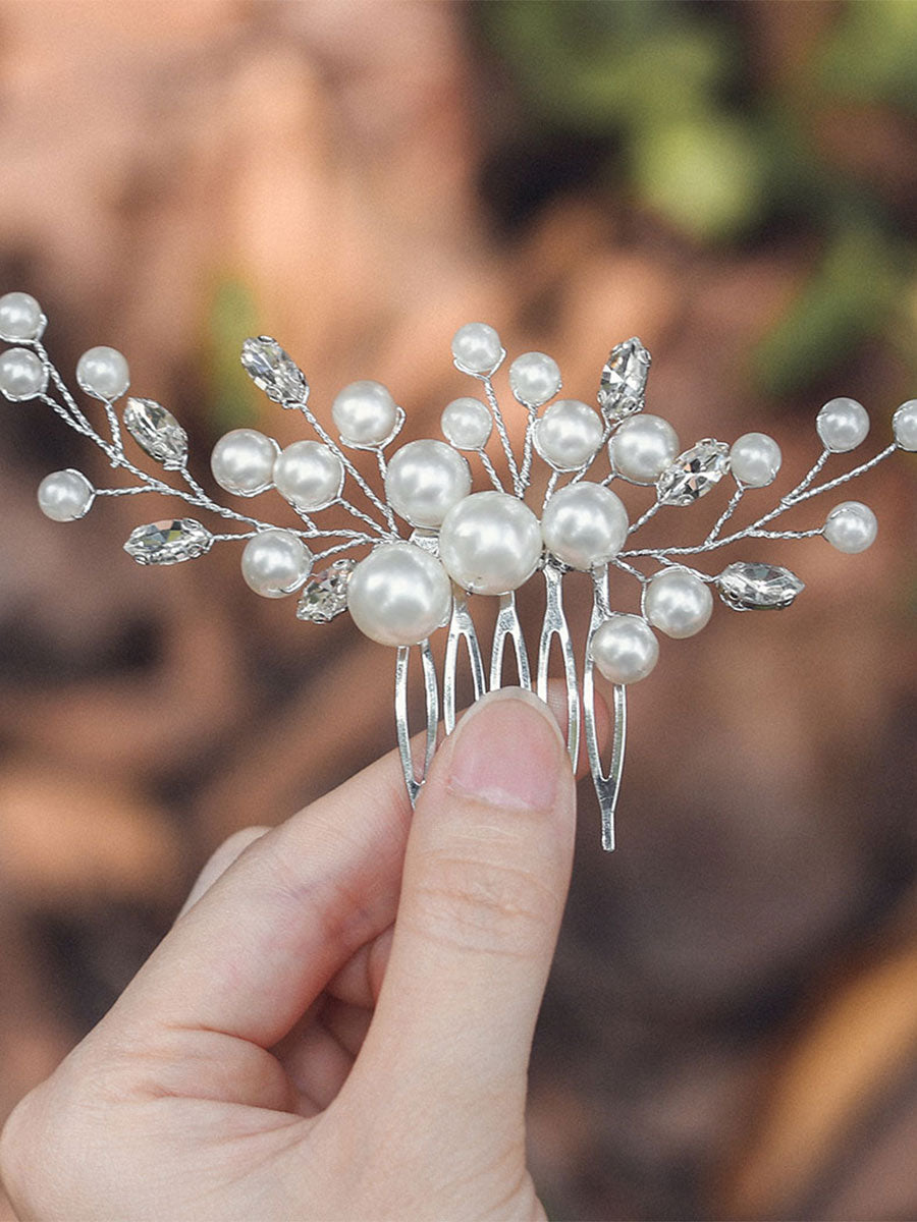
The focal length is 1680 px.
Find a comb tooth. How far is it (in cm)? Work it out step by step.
Position in the image: (564, 647)
Edges: (548, 563), (575, 766)
Size in pixels = √((575 - 548)² + (766 - 563)²) = 205 px
Actual size ≈ 2.4 cm
Depth = focal length · actual size / size in pixels = 1680 · 2.4 / 205 = 19.7 cm
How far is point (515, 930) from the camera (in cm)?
17.2
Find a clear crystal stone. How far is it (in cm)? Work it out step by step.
Position in the image: (169, 542)
Edges: (124, 548), (212, 536)
Size in pixels = √((212 - 124)² + (548 - 536)²) = 89 px
Actual size ≈ 1.0 cm
Depth = focal length · actual size / size in pixels = 1680 · 1.0 / 89 = 18.9 cm
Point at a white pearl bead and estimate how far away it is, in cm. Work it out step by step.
Position in the image: (398, 594)
Edges: (347, 604), (450, 585)
Size in pixels = √((450 - 347)² + (604 - 585)²) = 105 px
Actual size ≈ 1.1 cm
Depth = focal length · actual size / size in pixels = 1680 · 1.1 / 105 = 17.6 cm
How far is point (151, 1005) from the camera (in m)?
0.19
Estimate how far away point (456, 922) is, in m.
0.17
